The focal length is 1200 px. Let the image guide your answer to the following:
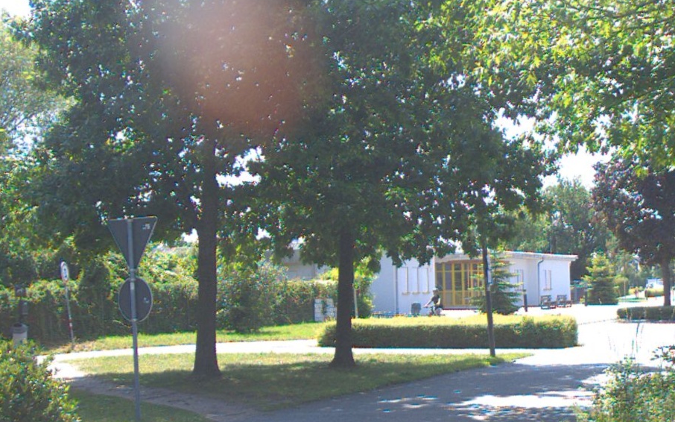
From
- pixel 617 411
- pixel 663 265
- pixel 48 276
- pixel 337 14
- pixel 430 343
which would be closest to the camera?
pixel 617 411

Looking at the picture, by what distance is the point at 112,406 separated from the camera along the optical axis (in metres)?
18.7

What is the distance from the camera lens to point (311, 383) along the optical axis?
73.7 feet

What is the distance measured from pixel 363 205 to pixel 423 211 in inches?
87.3

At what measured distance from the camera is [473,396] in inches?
746

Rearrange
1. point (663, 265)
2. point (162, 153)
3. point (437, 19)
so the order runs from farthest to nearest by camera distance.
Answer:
point (663, 265), point (162, 153), point (437, 19)

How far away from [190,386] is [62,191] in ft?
13.2

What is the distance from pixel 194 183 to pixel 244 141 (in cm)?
129

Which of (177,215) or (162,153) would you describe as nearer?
(177,215)

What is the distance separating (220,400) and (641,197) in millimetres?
34827

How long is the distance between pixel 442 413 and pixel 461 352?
44.9 feet

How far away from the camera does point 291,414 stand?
17.6m

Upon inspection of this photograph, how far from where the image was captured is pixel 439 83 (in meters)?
26.2

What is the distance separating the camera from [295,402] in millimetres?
18992

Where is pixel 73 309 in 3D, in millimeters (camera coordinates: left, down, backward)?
(8156, 2935, -37996)

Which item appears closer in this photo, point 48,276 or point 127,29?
point 127,29

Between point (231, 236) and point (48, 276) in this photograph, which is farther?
point (48, 276)

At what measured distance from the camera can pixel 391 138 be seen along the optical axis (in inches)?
935

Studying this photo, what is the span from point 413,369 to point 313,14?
9124mm

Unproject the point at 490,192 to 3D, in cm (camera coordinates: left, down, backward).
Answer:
(-323, -37, -2532)

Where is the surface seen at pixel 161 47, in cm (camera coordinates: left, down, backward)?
(289, -256, -2041)

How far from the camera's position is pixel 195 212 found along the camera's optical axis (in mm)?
23322

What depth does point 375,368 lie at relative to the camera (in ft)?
82.0
